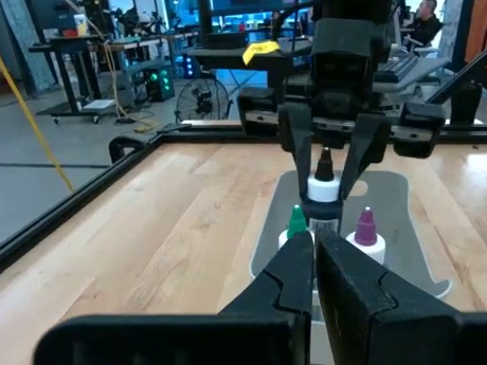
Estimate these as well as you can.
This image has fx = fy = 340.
Q: To tow the grey tray @ <385, 197> further from the centre of the photo, which side of it should the rope be tied to, right or left?
A: right
Q: Suppose the grey tray @ <385, 197> gets bumped leftward in the photo. Does that move it toward the centre?
A: yes
